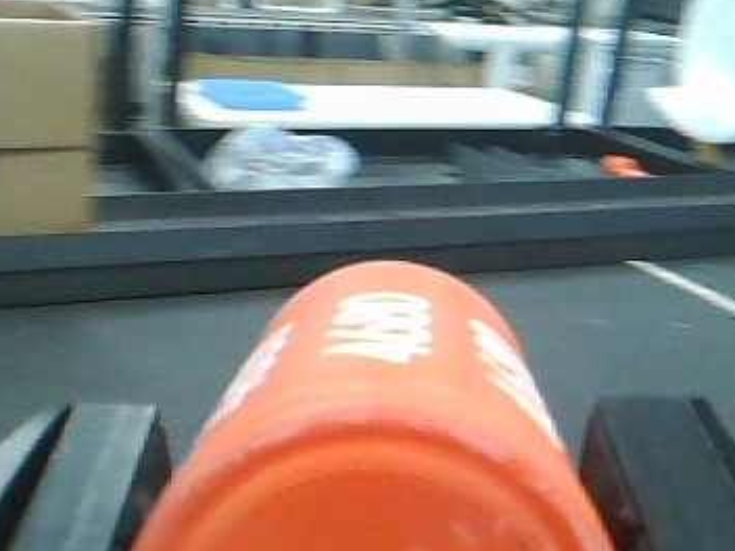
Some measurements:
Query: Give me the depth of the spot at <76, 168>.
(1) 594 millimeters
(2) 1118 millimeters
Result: (2) 1118 millimeters
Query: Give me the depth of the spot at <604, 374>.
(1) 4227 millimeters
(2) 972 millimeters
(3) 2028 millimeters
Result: (2) 972 millimeters
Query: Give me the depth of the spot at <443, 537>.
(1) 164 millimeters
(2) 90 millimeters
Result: (2) 90 millimeters
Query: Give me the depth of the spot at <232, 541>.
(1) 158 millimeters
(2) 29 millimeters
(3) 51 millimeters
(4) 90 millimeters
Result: (4) 90 millimeters
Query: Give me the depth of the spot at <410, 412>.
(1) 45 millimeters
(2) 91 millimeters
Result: (2) 91 millimeters
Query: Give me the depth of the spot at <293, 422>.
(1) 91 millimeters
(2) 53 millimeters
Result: (1) 91 millimeters
